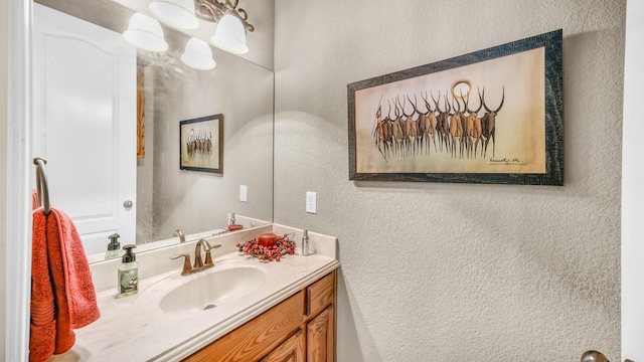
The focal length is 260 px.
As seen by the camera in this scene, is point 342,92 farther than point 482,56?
Yes

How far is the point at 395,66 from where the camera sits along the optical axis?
1.17 metres

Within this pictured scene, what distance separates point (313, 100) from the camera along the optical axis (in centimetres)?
145

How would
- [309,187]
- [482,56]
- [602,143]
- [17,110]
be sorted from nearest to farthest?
[17,110], [602,143], [482,56], [309,187]

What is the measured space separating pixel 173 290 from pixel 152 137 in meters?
0.65

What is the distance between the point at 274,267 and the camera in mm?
1255

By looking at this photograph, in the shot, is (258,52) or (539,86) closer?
(539,86)

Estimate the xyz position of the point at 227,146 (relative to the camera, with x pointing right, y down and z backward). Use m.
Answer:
(-0.53, -0.20, -1.49)

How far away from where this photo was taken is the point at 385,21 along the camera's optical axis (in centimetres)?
119

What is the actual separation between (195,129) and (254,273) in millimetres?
774

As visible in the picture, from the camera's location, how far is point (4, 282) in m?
0.38

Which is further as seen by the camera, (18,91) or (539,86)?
(539,86)

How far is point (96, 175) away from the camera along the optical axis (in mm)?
1011

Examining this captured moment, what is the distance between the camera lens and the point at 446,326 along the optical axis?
106cm

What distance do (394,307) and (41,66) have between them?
1.60 m

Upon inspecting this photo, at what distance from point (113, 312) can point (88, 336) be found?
0.14 m

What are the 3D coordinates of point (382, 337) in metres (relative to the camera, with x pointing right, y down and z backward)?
(0.28, 0.73, -1.23)

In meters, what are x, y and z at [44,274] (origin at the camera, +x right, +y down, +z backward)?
(-0.62, 0.21, -0.59)

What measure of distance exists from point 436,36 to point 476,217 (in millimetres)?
732

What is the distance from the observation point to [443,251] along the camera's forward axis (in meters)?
1.06

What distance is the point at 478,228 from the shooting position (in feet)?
3.23

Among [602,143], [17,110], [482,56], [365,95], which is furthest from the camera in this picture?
[365,95]

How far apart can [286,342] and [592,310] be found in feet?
3.37
